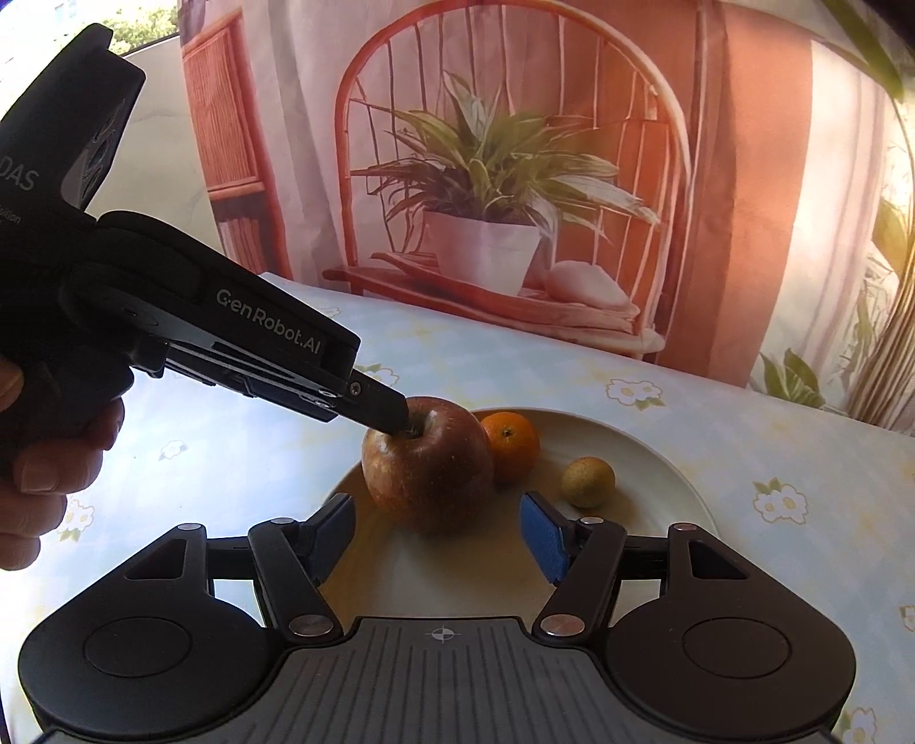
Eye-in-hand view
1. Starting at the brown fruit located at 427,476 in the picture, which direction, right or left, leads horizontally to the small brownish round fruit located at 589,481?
right
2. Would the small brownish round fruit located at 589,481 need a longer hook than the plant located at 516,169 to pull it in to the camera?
no
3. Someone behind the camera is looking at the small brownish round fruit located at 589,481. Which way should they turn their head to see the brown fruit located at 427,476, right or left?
left
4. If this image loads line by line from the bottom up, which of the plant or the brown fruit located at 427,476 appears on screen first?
the brown fruit
